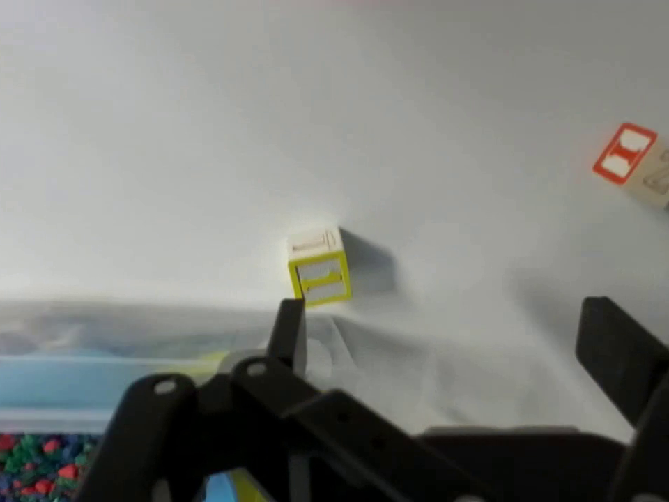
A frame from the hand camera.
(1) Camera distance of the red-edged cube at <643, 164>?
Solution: 25.6cm
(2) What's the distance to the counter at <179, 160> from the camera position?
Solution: 26.2cm
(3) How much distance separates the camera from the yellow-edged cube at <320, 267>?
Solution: 26.3cm
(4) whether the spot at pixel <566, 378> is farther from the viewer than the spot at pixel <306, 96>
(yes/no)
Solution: yes
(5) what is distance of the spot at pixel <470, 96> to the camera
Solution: 26.2cm
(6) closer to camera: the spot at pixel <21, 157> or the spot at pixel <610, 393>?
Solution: the spot at pixel <610, 393>
